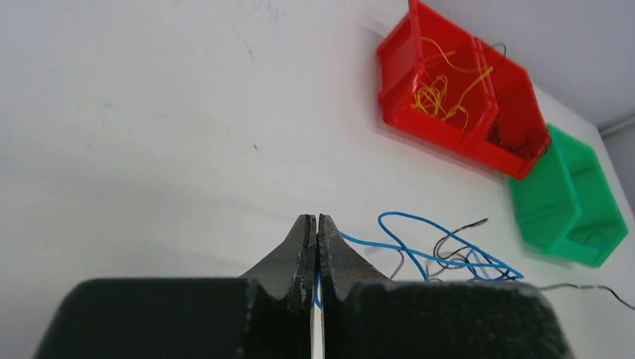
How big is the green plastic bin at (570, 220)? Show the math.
Real span ~ 14.7 cm
Edge pixels: (529, 174), (621, 239)
Span in pixels = sqrt((621 - 529)**2 + (239 - 174)**2) = 113 px
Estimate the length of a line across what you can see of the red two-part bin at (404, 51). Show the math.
Real span ~ 18.3 cm
Edge pixels: (379, 47), (493, 119)
Span in pixels = sqrt((493 - 379)**2 + (119 - 47)**2) = 135 px
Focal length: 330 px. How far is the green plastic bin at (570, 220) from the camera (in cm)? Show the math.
Distance from the camera = focal length * real span / span in pixels = 330 * 14.7 / 113 = 42.9 cm
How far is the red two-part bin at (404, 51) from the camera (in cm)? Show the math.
Distance from the camera = focal length * real span / span in pixels = 330 * 18.3 / 135 = 44.7 cm
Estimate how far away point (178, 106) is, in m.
0.303
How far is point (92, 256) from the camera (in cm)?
22.4
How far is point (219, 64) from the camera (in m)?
0.345
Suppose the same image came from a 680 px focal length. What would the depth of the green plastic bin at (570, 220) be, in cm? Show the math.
Distance from the camera = focal length * real span / span in pixels = 680 * 14.7 / 113 = 88.5 cm
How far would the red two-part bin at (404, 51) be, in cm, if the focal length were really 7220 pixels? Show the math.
Distance from the camera = focal length * real span / span in pixels = 7220 * 18.3 / 135 = 978.7 cm
